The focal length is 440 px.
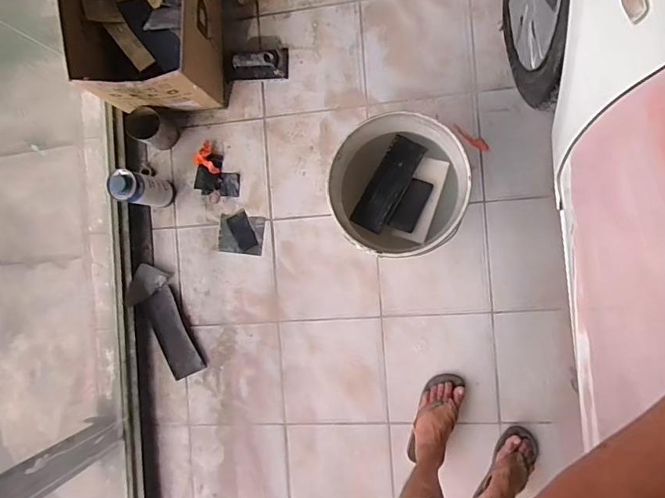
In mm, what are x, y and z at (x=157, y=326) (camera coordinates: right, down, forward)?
(-558, 249, 1423)

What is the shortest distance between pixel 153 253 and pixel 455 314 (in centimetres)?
94.4

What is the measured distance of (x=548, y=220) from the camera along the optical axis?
120.4cm

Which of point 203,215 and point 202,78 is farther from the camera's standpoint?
point 203,215

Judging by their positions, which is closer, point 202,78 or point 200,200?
point 202,78

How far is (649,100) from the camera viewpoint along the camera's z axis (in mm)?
511

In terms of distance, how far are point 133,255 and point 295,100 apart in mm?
693

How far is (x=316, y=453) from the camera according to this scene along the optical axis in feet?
4.454

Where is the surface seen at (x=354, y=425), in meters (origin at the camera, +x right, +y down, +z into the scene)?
(0.068, 0.541, 1.353)

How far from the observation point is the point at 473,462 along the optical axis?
1.204 m

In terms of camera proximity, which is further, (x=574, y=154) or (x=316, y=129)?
(x=316, y=129)

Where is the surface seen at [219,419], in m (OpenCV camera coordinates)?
(-0.359, 0.543, 1.414)

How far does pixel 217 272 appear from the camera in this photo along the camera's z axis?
4.557 ft

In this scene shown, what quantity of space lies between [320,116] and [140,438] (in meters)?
1.151

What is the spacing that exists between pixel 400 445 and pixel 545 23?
111.6 centimetres

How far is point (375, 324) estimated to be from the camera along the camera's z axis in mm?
1293

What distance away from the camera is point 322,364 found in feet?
4.374

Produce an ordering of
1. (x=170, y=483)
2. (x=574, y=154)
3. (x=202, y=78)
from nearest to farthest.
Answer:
1. (x=574, y=154)
2. (x=202, y=78)
3. (x=170, y=483)

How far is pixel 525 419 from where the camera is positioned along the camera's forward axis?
1.222m

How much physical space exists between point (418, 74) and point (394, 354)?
813 millimetres

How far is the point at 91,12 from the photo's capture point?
1220 mm

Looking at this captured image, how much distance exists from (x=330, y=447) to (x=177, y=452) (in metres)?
0.511

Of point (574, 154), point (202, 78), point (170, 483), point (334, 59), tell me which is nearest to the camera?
point (574, 154)
